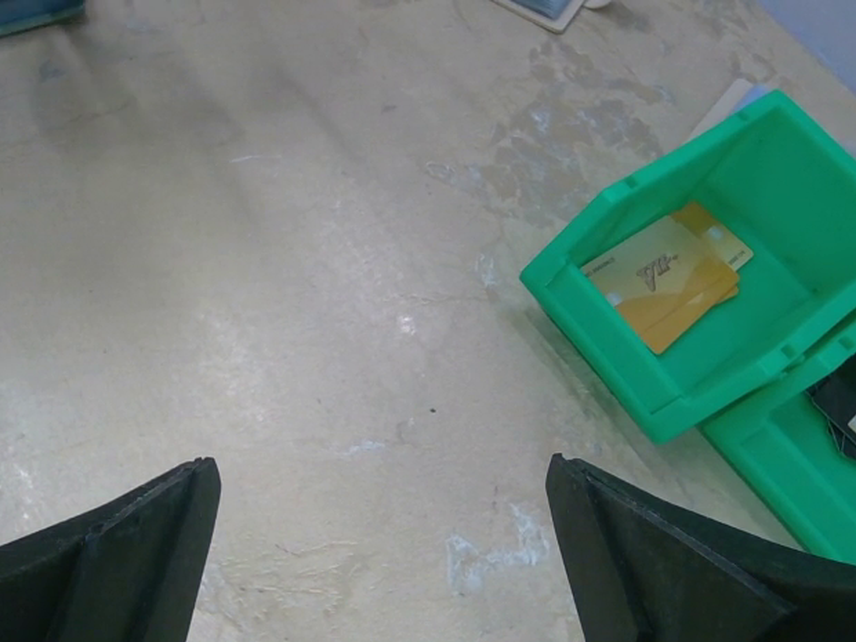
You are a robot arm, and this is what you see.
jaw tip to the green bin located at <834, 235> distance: 34.9 cm
